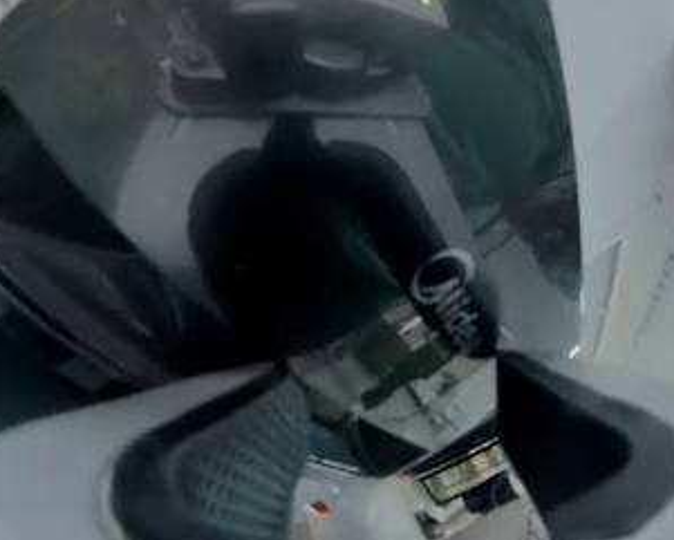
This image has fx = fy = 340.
### What distance separates the surface at (641, 160) from the camera?
Options: 276.3 centimeters | 134.6 centimeters
134.6 centimeters

### What distance separates the surface at (621, 119) from the camera?
Options: 533.1 centimeters | 245.0 centimeters | 51.8 centimeters | 112.6 centimeters
112.6 centimeters

### What distance separates the surface at (652, 258) from the camera?
Options: 447.4 centimeters | 208.3 centimeters | 2063.3 centimeters | 960.8 centimeters
208.3 centimeters

### What distance separates the surface at (612, 104) from the camera?
Options: 105.3 centimeters | 156.0 centimeters
105.3 centimeters

### What distance separates the surface at (654, 86) from the camera?
Options: 100.6 centimeters | 175.7 centimeters
100.6 centimeters

### What distance separates the surface at (630, 332) from the camera?
Options: 3294.7 centimeters | 312.8 centimeters | 685.6 centimeters | 1503.0 centimeters
312.8 centimeters

### What distance separates the surface at (603, 128) from the camera?
Options: 231.8 centimeters | 114.8 centimeters
114.8 centimeters

